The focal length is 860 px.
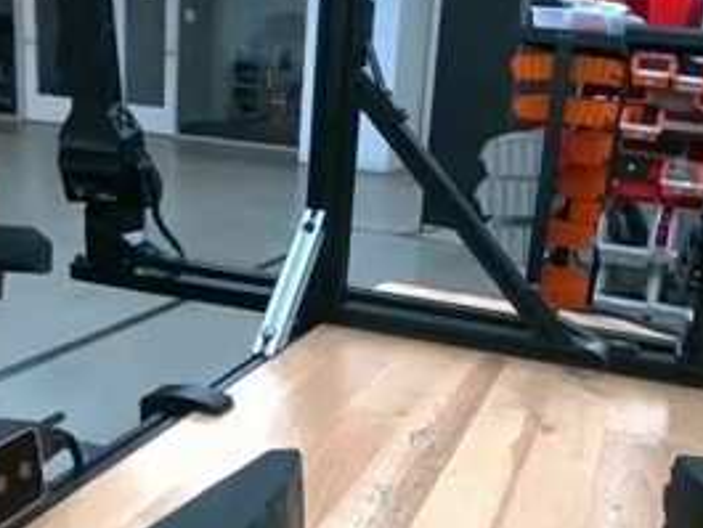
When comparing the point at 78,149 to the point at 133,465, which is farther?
the point at 78,149

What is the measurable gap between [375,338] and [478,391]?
148mm

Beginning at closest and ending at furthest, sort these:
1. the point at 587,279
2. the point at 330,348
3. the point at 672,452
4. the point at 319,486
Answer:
the point at 319,486, the point at 672,452, the point at 330,348, the point at 587,279

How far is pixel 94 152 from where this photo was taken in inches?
34.68

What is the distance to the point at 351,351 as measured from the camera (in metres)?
0.776

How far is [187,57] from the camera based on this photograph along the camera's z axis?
509.4cm

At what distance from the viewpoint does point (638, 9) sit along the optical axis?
2.664 metres

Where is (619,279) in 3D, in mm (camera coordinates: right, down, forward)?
(774, 47, 2442)

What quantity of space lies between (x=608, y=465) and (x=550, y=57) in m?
2.147

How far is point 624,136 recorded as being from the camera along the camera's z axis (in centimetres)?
243.7

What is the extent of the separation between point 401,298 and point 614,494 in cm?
38.2

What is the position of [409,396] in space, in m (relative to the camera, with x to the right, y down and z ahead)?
(0.047, 0.106, 0.676)

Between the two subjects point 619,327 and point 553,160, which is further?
point 553,160

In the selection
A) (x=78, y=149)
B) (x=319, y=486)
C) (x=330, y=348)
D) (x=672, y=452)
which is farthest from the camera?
(x=78, y=149)

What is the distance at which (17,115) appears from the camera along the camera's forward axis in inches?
189.94

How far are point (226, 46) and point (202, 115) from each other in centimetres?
41.4

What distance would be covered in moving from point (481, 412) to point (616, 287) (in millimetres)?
1911

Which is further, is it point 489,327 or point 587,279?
point 587,279

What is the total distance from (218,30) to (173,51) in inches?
11.56

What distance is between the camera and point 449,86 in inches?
157.96

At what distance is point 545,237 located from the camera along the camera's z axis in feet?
8.617

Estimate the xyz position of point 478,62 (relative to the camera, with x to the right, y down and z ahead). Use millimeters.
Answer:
(575, -895, 3899)

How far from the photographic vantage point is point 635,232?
8.219 feet
